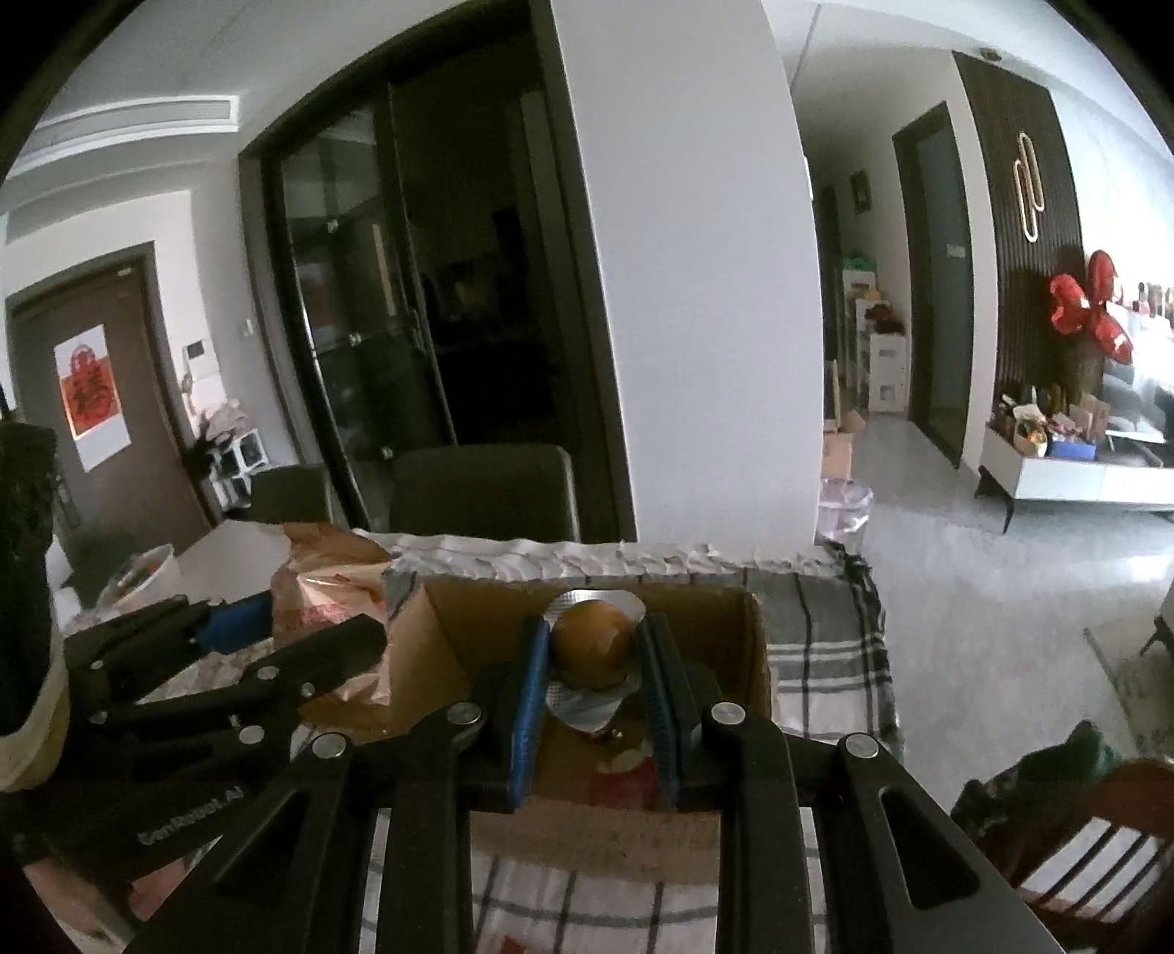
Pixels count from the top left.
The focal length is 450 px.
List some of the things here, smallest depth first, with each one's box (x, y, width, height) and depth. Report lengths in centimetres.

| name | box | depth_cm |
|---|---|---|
| cardboard box | [385, 577, 386, 307] | 33.2 |
| dark chair | [389, 444, 191, 98] | 70.1 |
| dark chair | [241, 465, 92, 59] | 86.5 |
| trash can | [817, 478, 56, 75] | 144.5 |
| cardboard box | [821, 410, 44, 70] | 155.3 |
| white storage drawer | [868, 334, 40, 79] | 261.7 |

